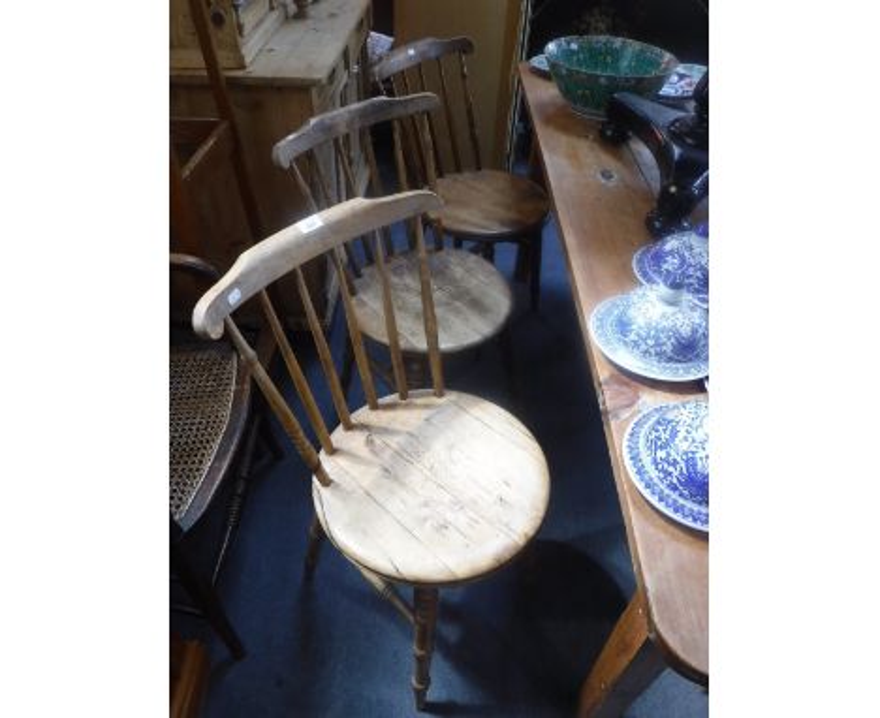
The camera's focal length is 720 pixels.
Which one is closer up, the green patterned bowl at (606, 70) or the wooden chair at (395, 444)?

The wooden chair.

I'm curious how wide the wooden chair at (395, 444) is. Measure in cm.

30.4cm.

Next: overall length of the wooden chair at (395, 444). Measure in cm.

86.8cm.

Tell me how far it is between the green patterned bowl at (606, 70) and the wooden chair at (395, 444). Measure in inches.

50.1in.

